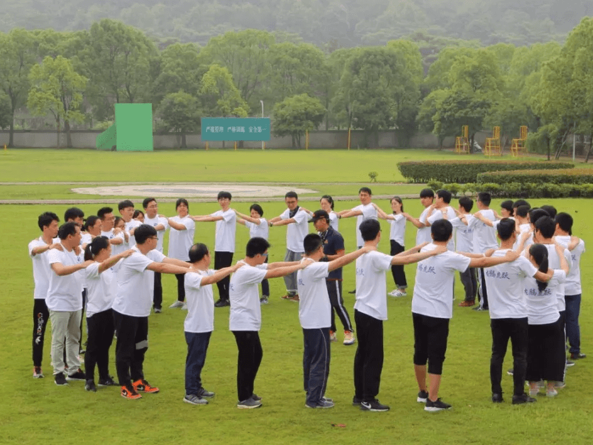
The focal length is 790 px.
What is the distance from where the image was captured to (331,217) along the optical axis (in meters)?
13.1

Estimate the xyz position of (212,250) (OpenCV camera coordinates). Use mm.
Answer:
(-2139, 708, 20007)

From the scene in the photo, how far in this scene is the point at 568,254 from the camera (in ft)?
31.2

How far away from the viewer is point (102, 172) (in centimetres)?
4896

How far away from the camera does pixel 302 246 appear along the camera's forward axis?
13.9 meters

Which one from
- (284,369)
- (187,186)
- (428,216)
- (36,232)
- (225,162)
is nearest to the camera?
(284,369)

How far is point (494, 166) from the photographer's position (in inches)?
1549

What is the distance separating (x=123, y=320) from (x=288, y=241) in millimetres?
5461

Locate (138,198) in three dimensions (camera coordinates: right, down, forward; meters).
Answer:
(-6.33, -0.94, 31.70)

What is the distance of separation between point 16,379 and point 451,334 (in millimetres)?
6165

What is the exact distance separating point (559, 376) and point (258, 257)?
369 centimetres

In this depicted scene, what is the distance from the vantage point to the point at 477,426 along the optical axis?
801 cm

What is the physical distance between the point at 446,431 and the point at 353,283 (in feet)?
26.9

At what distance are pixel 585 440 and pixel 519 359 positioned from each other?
1.21 metres

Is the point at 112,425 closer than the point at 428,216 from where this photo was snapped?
Yes

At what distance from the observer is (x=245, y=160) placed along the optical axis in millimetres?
64954

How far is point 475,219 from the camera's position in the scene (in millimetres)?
13092

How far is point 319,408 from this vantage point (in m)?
8.58

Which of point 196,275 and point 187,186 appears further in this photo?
point 187,186

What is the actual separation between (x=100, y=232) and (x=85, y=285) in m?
0.72

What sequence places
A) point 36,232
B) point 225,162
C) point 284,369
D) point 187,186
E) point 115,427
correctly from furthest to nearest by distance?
1. point 225,162
2. point 187,186
3. point 36,232
4. point 284,369
5. point 115,427

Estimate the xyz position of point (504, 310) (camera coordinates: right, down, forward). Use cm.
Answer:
(226, 96, 853)

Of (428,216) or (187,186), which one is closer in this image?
(428,216)
